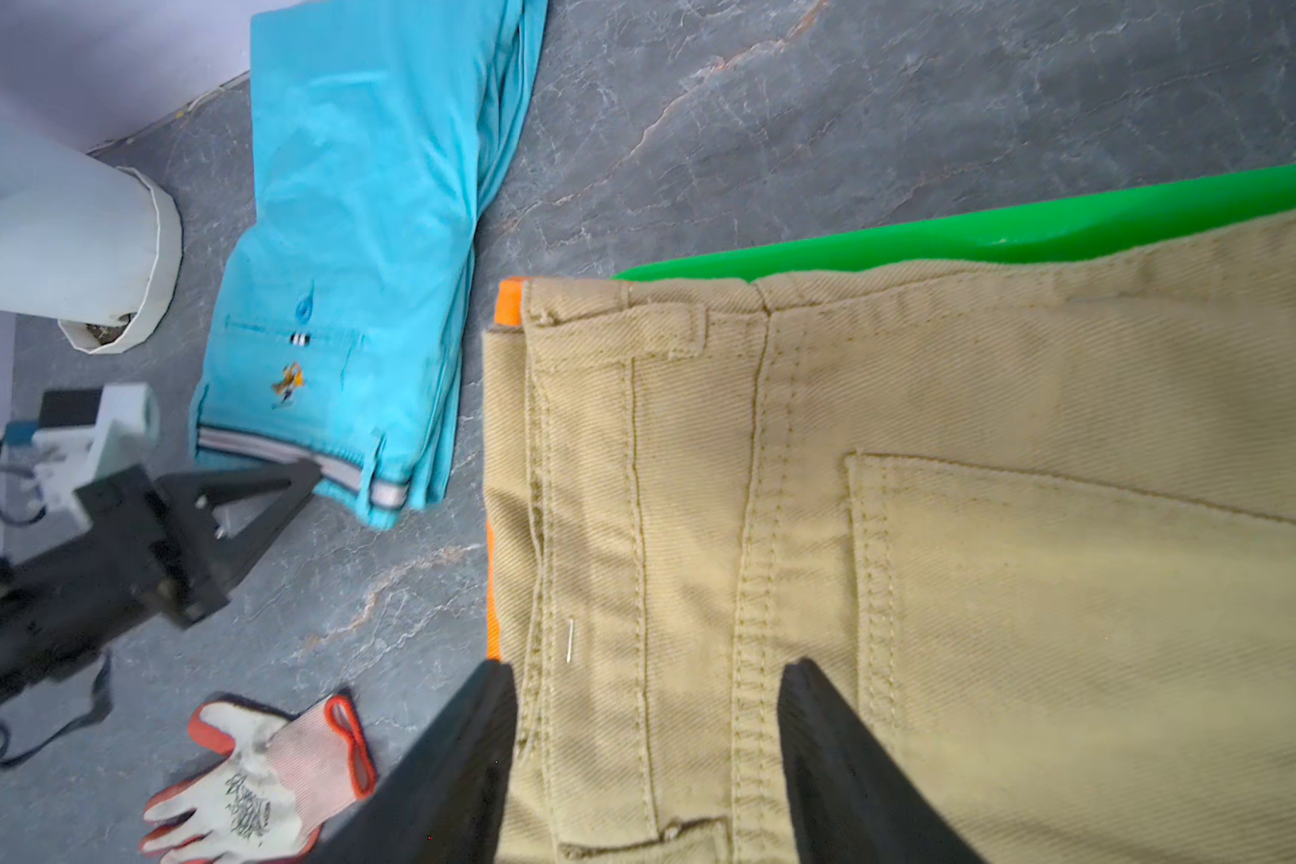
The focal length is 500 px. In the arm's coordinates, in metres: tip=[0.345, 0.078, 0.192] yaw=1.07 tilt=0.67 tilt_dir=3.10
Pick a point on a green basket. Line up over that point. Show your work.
Green basket: pixel (1004, 236)
Spot straight below the gripper: (709, 611)
Offset right in the picture ≈ 0.092 m
Offset up in the picture ≈ 0.112 m
Picture right, in the arm's axes = (cos(yaw), sin(yaw)) = (cos(1.07), sin(1.07)) = (0.480, 0.877)
Picture up, in the arm's axes = (-sin(yaw), cos(yaw)) = (-0.877, 0.480)
Move = offset right × picture right + offset up × picture up = 0.092 × (0.480, 0.877) + 0.112 × (-0.877, 0.480) = (-0.054, 0.134) m
Goal = tip + move = (0.345, 0.078) + (-0.054, 0.134) = (0.291, 0.212) m
Distance to move = √((-0.054)² + 0.134²) = 0.144 m
Lined up before the move (within 0.02 m)? 0.144 ≥ 0.02, so no
